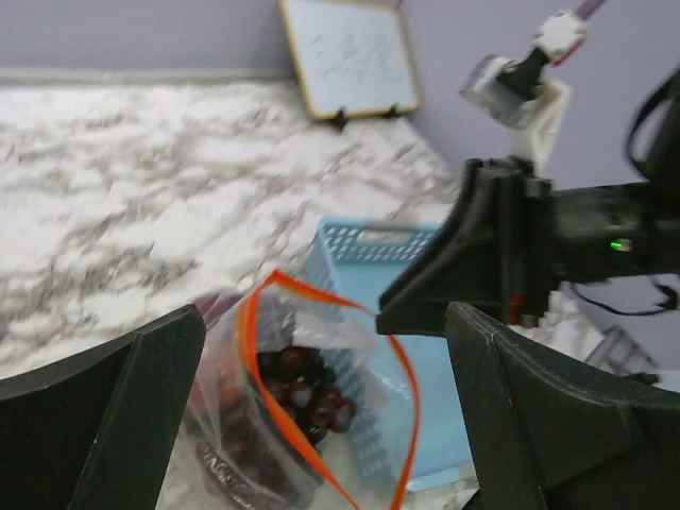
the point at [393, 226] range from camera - 52.5 centimeters.
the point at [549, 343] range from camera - 64.3 centimeters.
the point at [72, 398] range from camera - 7.6 centimeters.
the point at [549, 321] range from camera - 67.6 centimeters.
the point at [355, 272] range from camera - 56.2 centimeters.
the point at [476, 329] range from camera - 11.9 centimeters.
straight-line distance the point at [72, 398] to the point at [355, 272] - 49.0 centimeters.
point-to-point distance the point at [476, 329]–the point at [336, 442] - 34.7 centimeters.
